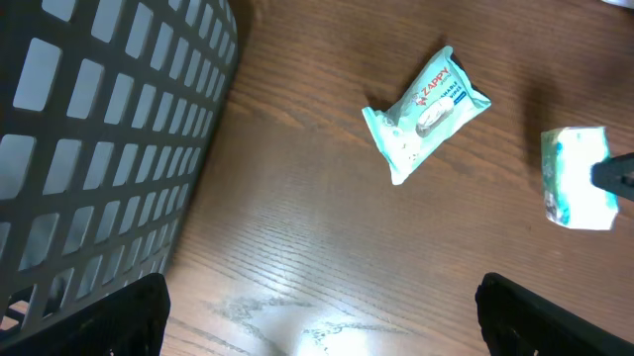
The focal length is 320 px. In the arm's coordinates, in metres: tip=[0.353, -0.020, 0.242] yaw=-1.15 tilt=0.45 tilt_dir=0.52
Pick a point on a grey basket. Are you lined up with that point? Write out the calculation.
Grey basket: at (117, 65)
Spot straight below the gripper: (330, 208)
Error right in the picture ≈ -0.103 m
Error up in the picture ≈ 0.088 m
Picture right, in the arm's axes = (cos(yaw), sin(yaw)) = (cos(-1.15), sin(-1.15)) = (0.408, -0.913)
Picture up, in the arm's axes = (-sin(yaw), cos(yaw)) = (0.913, 0.408)
Move = error right * picture right + error up * picture up = -0.103 * (0.408, -0.913) + 0.088 * (0.913, 0.408) = (0.038, 0.130) m
New position = tip + move = (0.353, -0.020) + (0.038, 0.130) = (0.391, 0.110) m
Distance to move = sqrt(0.038^2 + 0.130^2) = 0.135 m
Lined up (within 0.02 m)? 0.135 >= 0.02, so no
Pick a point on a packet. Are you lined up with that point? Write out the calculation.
Packet: at (443, 102)
Spot straight below the gripper: (330, 208)
Error right in the picture ≈ 0.104 m
Error up in the picture ≈ 0.105 m
Picture right, in the arm's axes = (cos(yaw), sin(yaw)) = (cos(-1.15), sin(-1.15)) = (0.408, -0.913)
Picture up, in the arm's axes = (-sin(yaw), cos(yaw)) = (0.913, 0.408)
Move = error right * picture right + error up * picture up = 0.104 * (0.408, -0.913) + 0.105 * (0.913, 0.408) = (0.138, -0.052) m
New position = tip + move = (0.353, -0.020) + (0.138, -0.052) = (0.491, -0.072) m
Distance to move = sqrt(0.138^2 + (-0.052)^2) = 0.147 m
Lined up (within 0.02 m)? 0.147 >= 0.02, so no
